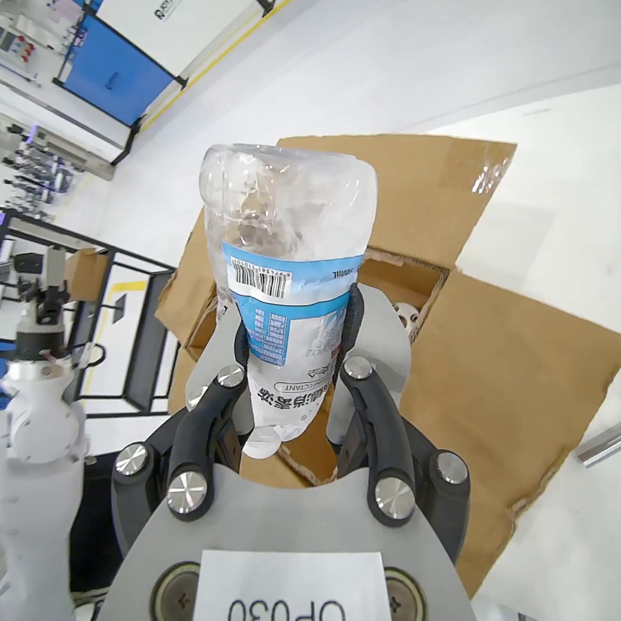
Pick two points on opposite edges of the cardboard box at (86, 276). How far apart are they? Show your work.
True size ≈ 22.8 cm
Edges: (86, 248), (86, 301)
Size in pixels = 301 - 248 = 53 px
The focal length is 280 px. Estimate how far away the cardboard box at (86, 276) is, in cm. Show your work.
Distance = focal length * true size / size in pixels = 280 * 22.8 / 53 = 120.5 cm
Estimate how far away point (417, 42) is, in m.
1.22
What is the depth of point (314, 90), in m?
1.61
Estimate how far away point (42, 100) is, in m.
3.02
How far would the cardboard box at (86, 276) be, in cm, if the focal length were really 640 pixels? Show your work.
Distance = focal length * true size / size in pixels = 640 * 22.8 / 53 = 275.3 cm
